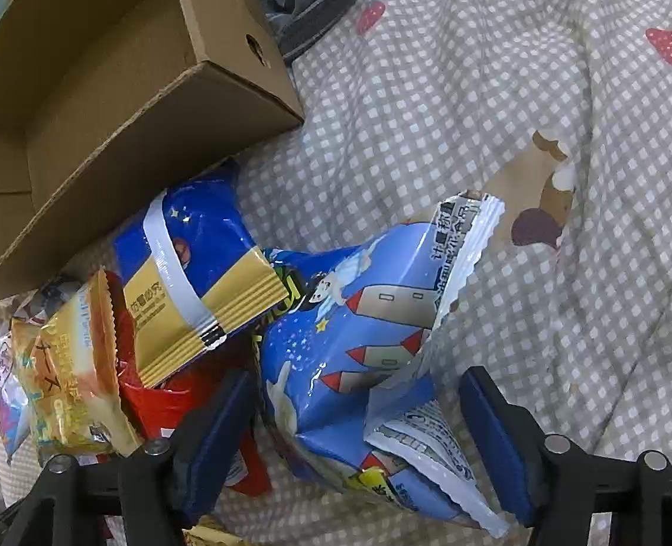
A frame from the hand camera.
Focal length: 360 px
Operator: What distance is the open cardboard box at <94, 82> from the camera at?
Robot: 21.9 centimetres
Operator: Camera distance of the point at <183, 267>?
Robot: 12.2 centimetres
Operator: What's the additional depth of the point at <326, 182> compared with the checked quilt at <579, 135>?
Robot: 4.2 centimetres
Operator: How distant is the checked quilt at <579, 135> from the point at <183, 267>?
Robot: 16.0 centimetres
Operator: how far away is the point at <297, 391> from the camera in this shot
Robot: 9.3 centimetres
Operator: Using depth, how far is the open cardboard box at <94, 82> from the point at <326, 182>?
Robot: 23.5 centimetres
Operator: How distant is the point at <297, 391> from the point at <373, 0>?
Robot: 19.1 centimetres
